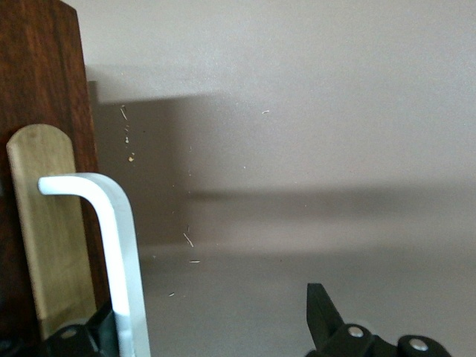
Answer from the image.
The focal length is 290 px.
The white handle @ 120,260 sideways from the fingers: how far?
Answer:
Left: 37 millimetres.
